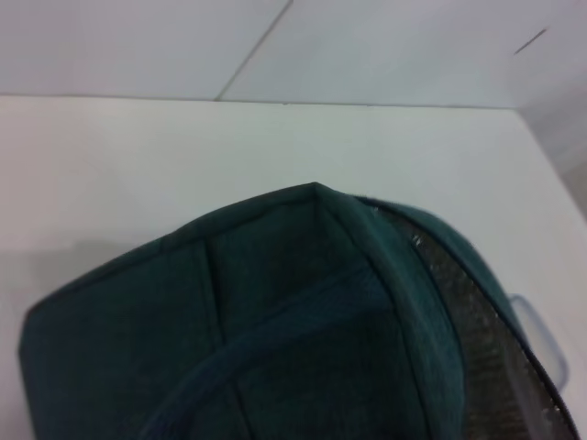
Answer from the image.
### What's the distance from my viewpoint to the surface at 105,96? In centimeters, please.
42.9 centimeters.

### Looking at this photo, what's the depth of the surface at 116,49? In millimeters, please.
380 millimeters.

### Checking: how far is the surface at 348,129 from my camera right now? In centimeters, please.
60.0 centimeters.

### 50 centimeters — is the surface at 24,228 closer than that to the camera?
Yep.

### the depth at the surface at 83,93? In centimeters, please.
41.2 centimeters.

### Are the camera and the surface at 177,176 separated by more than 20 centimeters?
Yep.

